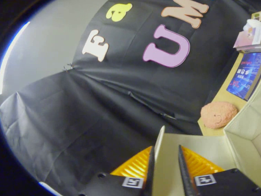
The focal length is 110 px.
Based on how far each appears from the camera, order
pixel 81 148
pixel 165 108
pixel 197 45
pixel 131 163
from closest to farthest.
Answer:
pixel 131 163 → pixel 81 148 → pixel 197 45 → pixel 165 108

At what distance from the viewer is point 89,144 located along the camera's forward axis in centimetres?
53.8

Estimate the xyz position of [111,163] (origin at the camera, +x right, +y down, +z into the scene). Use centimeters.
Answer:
(-12.5, 37.0, 48.7)

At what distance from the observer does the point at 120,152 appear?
1.803 feet

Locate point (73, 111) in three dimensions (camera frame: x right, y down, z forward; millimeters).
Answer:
(-376, 87, 664)

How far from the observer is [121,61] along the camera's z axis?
843mm

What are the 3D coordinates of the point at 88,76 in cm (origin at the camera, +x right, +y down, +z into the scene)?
(-40.2, -22.4, 98.2)

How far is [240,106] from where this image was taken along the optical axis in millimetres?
305

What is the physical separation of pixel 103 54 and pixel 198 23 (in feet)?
2.575

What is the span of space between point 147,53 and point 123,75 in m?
0.262

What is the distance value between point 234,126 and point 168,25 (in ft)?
2.658

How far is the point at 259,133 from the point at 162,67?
72.0 cm

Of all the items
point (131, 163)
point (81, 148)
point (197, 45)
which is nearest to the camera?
point (131, 163)

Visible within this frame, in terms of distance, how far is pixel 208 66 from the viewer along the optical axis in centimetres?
61.6

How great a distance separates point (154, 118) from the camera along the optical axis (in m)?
0.763

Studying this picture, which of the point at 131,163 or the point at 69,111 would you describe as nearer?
the point at 131,163

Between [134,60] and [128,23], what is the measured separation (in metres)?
0.363

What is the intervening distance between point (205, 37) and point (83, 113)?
99.3 centimetres

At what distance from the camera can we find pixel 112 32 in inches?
30.97

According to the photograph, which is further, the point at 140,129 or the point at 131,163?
the point at 140,129

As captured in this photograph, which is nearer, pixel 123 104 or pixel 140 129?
pixel 140 129

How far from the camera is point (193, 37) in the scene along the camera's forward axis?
58.4 cm

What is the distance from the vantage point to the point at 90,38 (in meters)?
0.871
